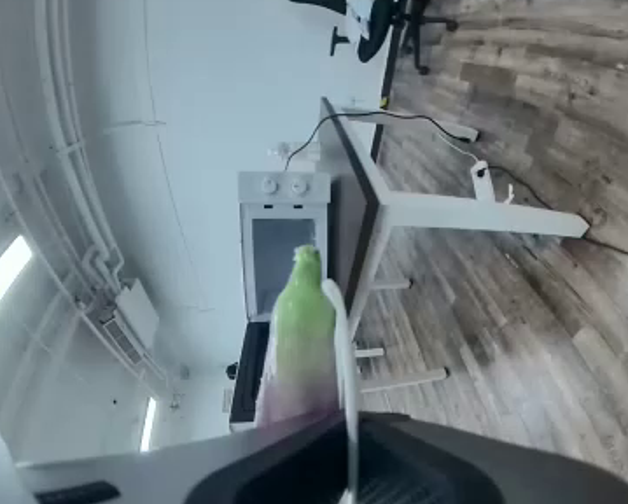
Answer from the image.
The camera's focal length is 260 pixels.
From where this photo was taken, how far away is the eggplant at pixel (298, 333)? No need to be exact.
5 inches.

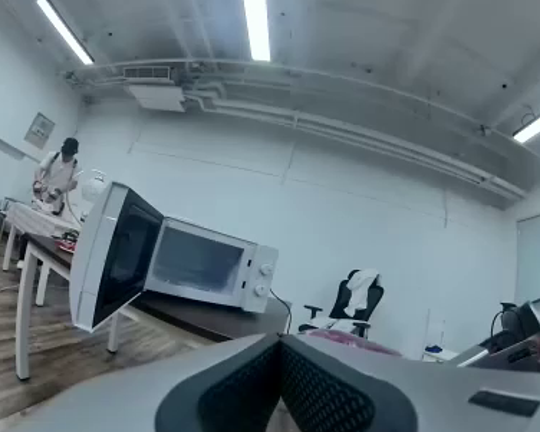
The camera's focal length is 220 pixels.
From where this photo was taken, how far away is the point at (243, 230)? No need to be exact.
110 inches.

